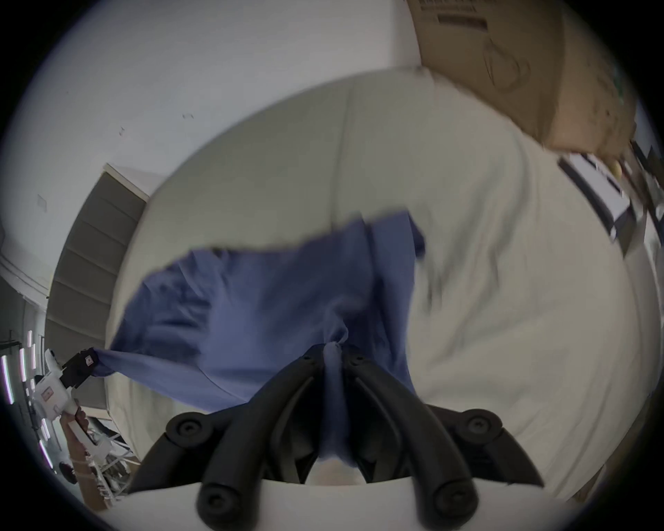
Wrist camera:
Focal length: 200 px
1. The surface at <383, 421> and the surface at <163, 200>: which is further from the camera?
The surface at <163, 200>
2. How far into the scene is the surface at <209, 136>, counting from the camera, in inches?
25 inches
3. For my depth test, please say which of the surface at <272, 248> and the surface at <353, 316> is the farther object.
The surface at <272, 248>
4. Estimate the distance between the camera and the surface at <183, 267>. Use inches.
9 inches
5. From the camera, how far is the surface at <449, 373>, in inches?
5 inches
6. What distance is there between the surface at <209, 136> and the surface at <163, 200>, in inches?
13 inches
